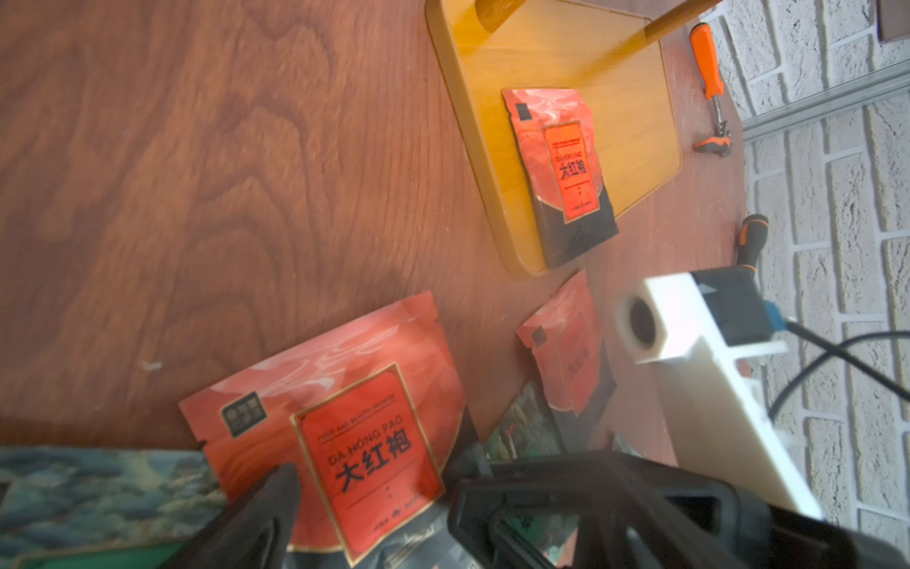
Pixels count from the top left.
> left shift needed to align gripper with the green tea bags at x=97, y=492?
Yes.
